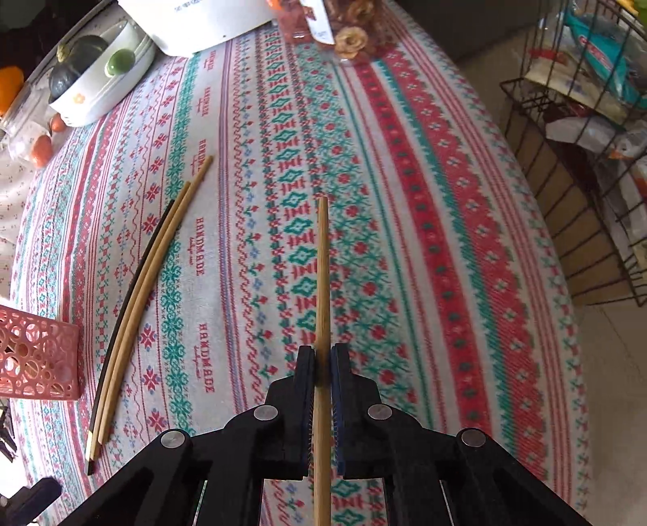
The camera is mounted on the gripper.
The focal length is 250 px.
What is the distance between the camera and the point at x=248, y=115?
204 millimetres.
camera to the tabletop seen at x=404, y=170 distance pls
161 millimetres.
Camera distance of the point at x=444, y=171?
154 millimetres.
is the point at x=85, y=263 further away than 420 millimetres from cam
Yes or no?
No.
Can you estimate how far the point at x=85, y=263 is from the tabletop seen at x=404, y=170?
278 millimetres.
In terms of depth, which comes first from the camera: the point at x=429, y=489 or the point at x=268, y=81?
The point at x=429, y=489.
